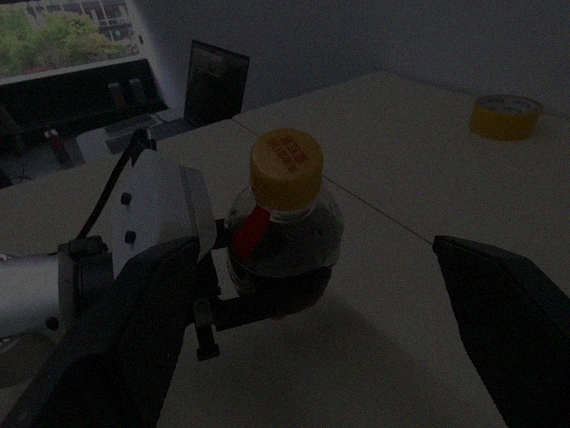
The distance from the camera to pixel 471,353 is 8.3 cm.
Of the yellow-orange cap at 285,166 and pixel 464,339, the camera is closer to pixel 464,339.
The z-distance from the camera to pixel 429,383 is 22.5 cm.
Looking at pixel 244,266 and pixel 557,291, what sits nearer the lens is pixel 557,291.
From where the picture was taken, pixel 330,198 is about 16.7 cm away.
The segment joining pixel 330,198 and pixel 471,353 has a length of 9.6 cm.
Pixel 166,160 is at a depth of 14.5 cm.
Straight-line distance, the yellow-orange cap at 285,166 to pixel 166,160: 5.4 cm.
